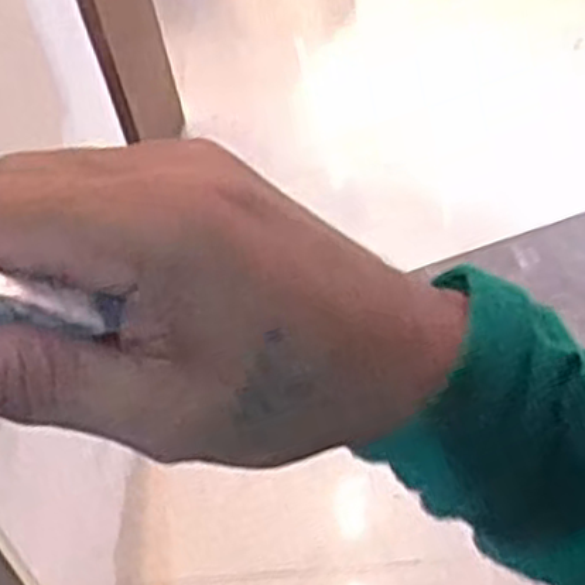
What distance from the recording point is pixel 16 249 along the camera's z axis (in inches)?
9.83

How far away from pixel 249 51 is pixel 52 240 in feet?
5.061

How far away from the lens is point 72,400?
0.845 feet

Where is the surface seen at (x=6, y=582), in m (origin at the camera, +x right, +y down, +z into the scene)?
(-0.163, 0.166, 0.595)

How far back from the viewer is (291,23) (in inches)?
67.01

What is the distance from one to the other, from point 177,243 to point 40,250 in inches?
1.31

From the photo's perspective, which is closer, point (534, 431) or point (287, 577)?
point (534, 431)

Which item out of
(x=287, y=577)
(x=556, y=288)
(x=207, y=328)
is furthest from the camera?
(x=556, y=288)

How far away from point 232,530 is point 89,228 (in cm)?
82.7

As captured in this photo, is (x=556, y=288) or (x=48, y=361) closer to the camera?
(x=48, y=361)

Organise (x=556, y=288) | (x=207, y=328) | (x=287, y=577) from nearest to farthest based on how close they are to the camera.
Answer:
(x=207, y=328)
(x=287, y=577)
(x=556, y=288)

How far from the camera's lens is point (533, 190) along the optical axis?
156.4cm

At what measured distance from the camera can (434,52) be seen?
1612mm

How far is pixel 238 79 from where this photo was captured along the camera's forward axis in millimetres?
1768

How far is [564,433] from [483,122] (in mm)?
1374

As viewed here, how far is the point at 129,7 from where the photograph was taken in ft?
4.264

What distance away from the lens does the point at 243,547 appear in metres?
1.028

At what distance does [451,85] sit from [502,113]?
0.098 m

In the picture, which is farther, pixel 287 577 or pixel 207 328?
pixel 287 577

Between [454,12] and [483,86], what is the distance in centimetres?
12.7

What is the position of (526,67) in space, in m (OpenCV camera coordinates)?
(0.357, -0.343, 1.523)

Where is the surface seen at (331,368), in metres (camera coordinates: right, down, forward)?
(0.010, 0.019, 0.256)

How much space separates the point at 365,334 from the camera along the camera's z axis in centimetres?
25.8
